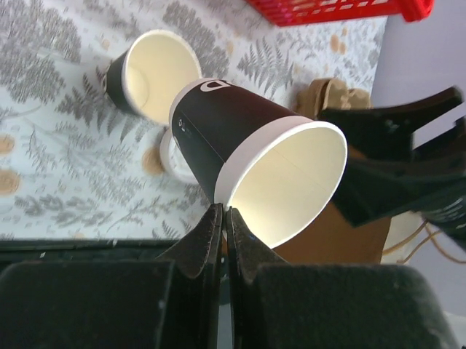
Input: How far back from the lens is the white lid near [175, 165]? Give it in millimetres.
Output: 403 mm
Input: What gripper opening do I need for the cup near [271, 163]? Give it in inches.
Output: 2.6 in
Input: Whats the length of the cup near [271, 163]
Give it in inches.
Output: 5.0 in
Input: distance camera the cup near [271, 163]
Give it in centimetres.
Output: 20.4 cm
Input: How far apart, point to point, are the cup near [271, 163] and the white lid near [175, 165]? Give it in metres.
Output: 0.224 m
